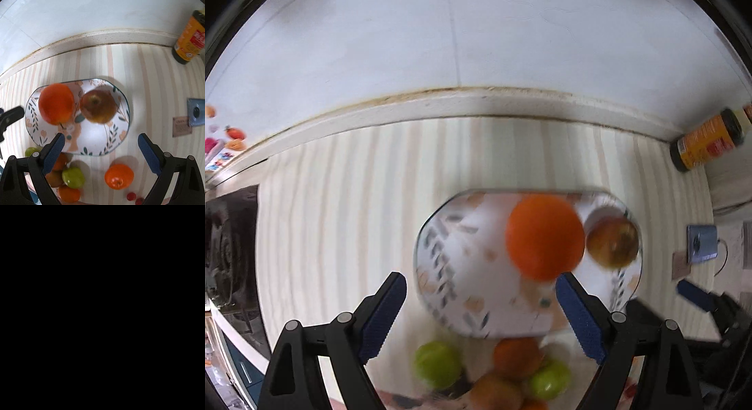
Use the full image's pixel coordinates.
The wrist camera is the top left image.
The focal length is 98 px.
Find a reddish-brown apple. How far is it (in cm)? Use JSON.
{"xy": [97, 106], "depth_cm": 15.0}
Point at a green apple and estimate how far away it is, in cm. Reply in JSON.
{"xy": [73, 177], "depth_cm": 16.5}
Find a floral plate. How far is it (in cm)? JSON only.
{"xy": [117, 138], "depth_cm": 17.8}
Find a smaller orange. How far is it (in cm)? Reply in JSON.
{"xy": [119, 175], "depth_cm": 15.1}
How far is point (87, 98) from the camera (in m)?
0.154
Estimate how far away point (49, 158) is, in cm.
6.9
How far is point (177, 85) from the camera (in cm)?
18.5
